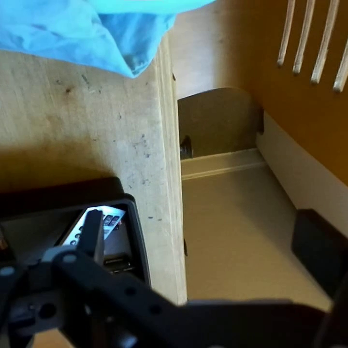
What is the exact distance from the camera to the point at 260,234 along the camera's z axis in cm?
105.9

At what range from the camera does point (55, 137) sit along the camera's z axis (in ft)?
0.981

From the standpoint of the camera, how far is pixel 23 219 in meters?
0.326

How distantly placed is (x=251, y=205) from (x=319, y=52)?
2.333ft

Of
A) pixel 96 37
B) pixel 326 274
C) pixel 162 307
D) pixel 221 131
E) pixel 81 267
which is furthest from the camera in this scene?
pixel 221 131

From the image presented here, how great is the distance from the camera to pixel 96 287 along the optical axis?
92mm

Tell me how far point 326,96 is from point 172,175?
27.4cm

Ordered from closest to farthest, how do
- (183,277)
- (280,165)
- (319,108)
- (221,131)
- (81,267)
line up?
(81,267), (183,277), (319,108), (280,165), (221,131)

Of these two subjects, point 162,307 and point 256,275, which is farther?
point 256,275

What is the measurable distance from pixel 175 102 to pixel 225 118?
93.3 centimetres

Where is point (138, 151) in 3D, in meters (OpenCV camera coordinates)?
(-0.034, -0.021, 0.330)

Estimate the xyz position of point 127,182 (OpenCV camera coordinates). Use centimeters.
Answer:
(-4.7, 0.9, 35.1)

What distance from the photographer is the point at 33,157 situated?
30.7 centimetres

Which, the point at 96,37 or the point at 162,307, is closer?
the point at 162,307

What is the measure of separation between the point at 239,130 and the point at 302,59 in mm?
744

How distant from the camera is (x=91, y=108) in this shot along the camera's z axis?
0.951ft

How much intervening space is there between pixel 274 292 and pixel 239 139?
575 mm

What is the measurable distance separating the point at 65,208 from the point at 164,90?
0.132 metres

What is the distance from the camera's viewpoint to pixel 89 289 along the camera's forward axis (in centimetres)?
9.2

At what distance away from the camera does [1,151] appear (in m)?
0.295

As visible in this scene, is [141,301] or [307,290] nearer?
[141,301]

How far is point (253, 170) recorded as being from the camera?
1.299m

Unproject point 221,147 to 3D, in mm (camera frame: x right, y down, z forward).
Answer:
(168, -97, 1308)
